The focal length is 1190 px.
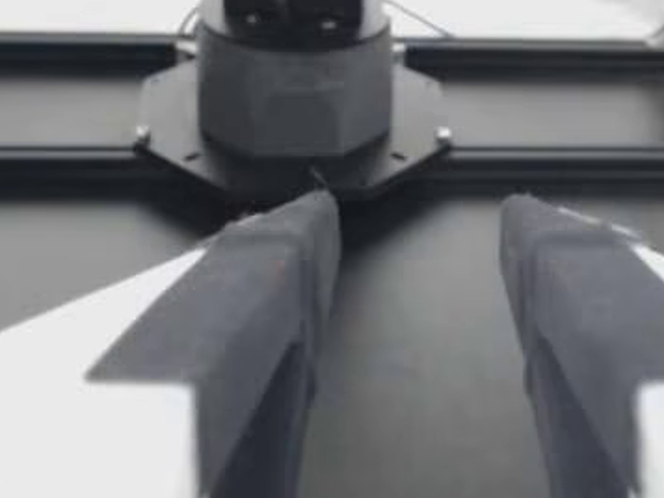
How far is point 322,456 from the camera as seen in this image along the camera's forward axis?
1.807 feet

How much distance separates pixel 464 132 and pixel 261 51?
0.572 ft

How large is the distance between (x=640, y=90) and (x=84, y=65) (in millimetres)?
401

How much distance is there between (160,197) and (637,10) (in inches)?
17.32

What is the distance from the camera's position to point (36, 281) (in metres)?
0.65

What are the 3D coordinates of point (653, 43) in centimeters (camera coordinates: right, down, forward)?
(24.9, -15.9, 89.7)

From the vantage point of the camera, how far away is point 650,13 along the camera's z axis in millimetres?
927

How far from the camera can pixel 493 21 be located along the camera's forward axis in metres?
0.94

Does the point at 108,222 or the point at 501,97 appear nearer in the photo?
the point at 108,222

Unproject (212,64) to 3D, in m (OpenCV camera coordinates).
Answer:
(-0.070, -0.110, 0.706)

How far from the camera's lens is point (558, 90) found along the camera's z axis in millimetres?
849

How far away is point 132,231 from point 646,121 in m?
0.36

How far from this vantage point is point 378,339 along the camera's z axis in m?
0.62

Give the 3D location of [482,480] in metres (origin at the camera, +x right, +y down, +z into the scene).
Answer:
(0.068, 0.104, 0.540)

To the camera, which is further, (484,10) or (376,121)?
(484,10)

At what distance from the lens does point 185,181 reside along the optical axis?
0.72 metres

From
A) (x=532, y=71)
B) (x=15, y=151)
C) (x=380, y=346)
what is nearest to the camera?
(x=380, y=346)

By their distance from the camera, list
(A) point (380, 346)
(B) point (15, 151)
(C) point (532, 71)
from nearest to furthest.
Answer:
(A) point (380, 346)
(B) point (15, 151)
(C) point (532, 71)

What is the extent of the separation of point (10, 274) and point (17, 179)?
0.09 metres

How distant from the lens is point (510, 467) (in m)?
0.55

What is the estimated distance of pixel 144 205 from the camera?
0.71 m

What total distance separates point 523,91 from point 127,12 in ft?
1.06

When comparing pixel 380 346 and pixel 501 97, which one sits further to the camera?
pixel 501 97
